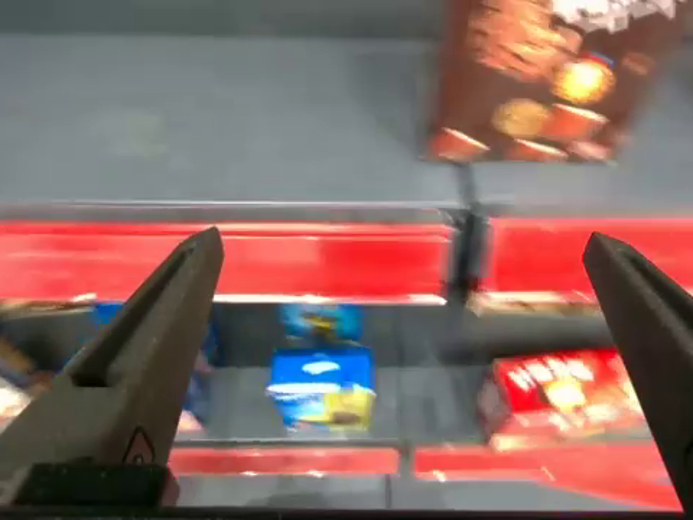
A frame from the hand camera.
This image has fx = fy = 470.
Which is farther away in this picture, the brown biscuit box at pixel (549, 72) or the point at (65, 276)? It's the point at (65, 276).
